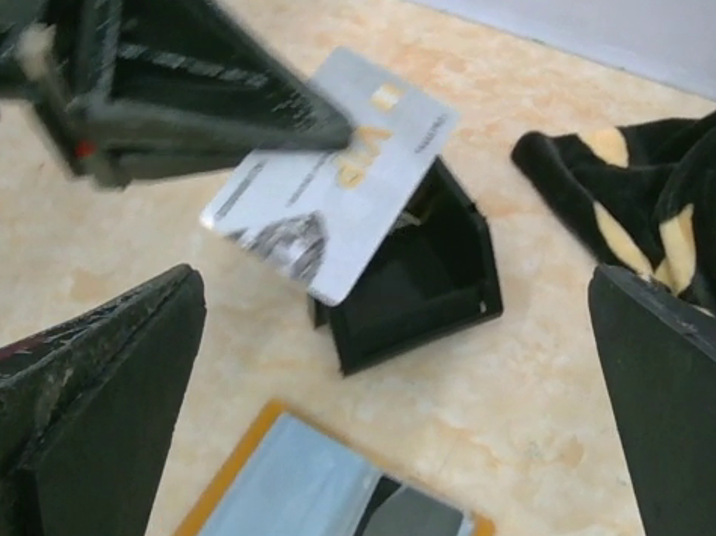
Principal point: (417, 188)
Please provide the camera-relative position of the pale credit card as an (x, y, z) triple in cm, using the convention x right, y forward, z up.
(-3.7, 21.8, -0.6)
